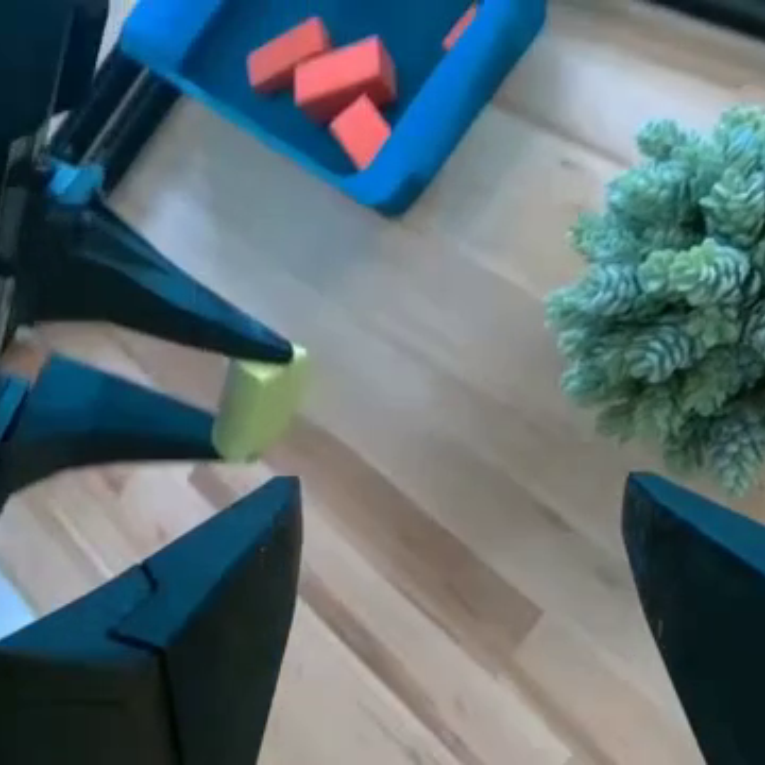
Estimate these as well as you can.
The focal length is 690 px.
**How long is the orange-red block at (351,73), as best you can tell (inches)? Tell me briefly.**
The object referred to as the orange-red block at (351,73) is roughly 2.6in long.

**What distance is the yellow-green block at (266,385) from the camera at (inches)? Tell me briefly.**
The depth of the yellow-green block at (266,385) is 8.1in.

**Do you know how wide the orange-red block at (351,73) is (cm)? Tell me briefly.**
For the orange-red block at (351,73), the width is 3.6cm.

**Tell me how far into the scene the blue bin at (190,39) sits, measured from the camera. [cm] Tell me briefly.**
Looking through the camera, the blue bin at (190,39) is about 52.7cm away.

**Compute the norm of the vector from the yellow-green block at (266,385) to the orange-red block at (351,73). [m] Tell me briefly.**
Between the yellow-green block at (266,385) and the orange-red block at (351,73), the distance is 0.309m.

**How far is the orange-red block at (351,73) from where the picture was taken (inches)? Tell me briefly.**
The camera sees the orange-red block at (351,73) at a depth of 17.4in.

